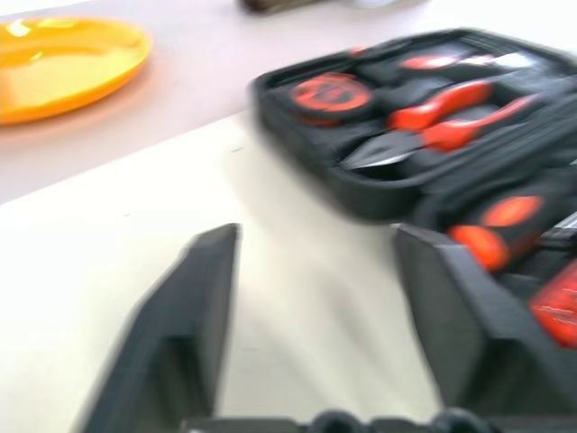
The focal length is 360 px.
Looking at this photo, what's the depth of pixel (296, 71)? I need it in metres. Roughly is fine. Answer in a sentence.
Pixel (296, 71) has a depth from the camera of 0.25 metres.
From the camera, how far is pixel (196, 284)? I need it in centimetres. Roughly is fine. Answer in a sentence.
Relative to the camera, pixel (196, 284) sits at a depth of 7 centimetres.
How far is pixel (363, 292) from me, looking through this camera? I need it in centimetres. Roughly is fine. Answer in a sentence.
From the viewpoint of this photo, pixel (363, 292) is 16 centimetres away.
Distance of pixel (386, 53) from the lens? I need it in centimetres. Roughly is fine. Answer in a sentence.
The estimated depth of pixel (386, 53) from the camera is 28 centimetres.
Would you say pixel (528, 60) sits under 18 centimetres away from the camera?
no
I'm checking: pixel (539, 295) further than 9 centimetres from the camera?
yes
